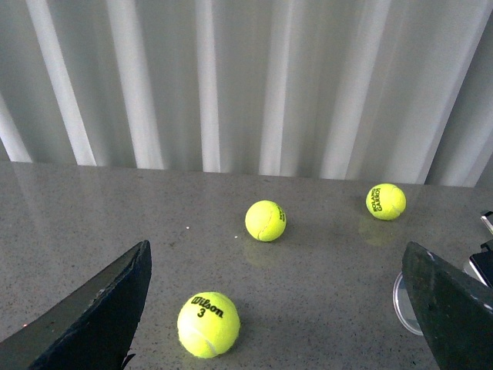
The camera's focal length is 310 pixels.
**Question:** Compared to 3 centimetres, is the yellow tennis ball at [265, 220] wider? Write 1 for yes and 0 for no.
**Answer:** 1

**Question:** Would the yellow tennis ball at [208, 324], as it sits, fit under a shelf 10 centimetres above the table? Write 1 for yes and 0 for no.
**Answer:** 1

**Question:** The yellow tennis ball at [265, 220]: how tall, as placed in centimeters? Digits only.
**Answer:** 6.3

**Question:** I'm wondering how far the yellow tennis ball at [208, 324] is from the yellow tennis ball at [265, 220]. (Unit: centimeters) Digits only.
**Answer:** 20.2

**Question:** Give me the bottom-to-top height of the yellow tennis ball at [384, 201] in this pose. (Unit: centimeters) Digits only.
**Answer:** 6.2

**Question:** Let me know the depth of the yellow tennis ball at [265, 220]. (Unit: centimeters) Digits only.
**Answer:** 48.2

